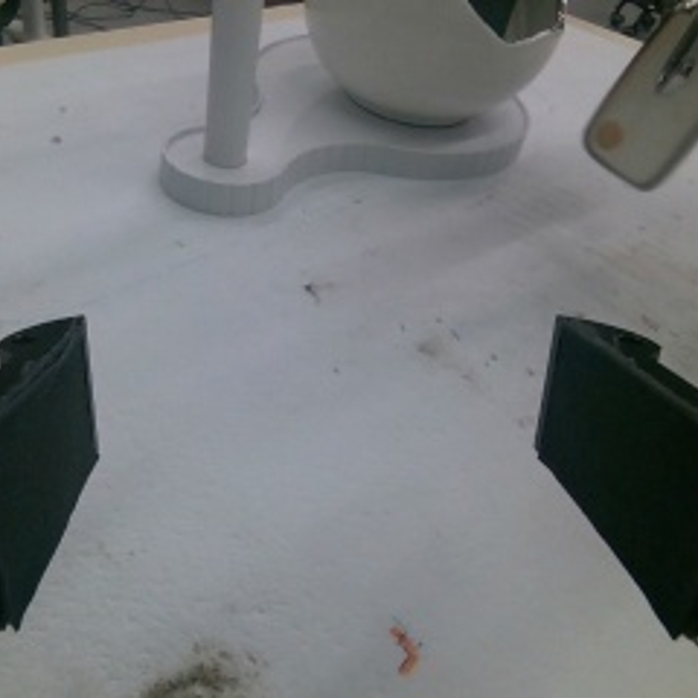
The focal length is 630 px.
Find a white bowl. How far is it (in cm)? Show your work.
Location: (414, 53)
Edge pixels: (324, 62), (545, 62)
Size in pixels = 545 − 324 = 221 px
Actual size ≈ 11.0 cm
Distance = focal length × actual size ÷ size in pixels = 630 × 11.0 ÷ 221 = 31.4 cm
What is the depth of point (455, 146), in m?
0.331
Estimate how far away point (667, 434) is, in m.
0.077
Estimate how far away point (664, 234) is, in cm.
32.7
